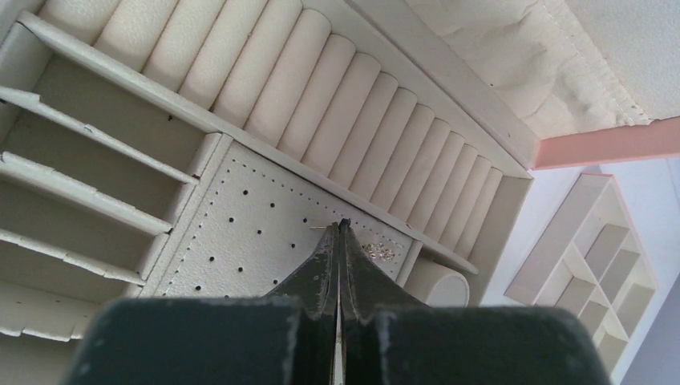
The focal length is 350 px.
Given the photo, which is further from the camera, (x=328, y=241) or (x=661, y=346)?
(x=661, y=346)

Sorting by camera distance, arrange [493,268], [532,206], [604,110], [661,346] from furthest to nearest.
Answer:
[661,346], [532,206], [493,268], [604,110]

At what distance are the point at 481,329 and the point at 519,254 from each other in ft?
1.166

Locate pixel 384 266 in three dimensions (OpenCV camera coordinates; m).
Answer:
(0.020, 0.036, 0.170)

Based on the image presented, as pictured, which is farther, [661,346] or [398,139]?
[661,346]

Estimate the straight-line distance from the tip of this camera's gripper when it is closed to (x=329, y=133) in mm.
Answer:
44

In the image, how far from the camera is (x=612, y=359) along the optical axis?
16.83 inches

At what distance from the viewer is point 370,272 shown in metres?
0.094

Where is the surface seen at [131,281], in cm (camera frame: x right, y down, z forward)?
(-7.2, 3.0, 11.6)

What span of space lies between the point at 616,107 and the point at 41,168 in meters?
0.227

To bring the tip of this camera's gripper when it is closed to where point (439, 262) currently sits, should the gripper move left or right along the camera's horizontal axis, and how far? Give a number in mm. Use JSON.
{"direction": "right", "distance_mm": 57}

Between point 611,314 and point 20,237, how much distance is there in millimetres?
524

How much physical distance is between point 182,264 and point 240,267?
2.2 cm

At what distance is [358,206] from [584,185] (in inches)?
12.82

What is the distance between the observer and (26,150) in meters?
0.125

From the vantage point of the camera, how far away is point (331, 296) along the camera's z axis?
0.078 metres

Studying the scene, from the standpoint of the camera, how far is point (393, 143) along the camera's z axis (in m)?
0.171

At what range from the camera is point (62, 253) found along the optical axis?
0.106 meters

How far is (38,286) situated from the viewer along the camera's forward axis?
0.129 m

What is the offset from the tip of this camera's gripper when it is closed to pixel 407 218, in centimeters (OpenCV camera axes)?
(3.6, -0.3, 3.3)

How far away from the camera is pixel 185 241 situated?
0.408 feet

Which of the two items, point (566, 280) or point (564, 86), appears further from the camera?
point (566, 280)

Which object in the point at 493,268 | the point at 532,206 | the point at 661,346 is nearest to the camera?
the point at 493,268

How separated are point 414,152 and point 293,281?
0.368 ft

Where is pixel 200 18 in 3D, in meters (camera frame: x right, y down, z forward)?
(-0.051, -0.063, 0.124)

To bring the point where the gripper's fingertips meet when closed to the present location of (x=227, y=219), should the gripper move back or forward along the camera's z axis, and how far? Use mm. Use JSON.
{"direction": "back", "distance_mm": 18}

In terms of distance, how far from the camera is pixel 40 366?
10.9 cm
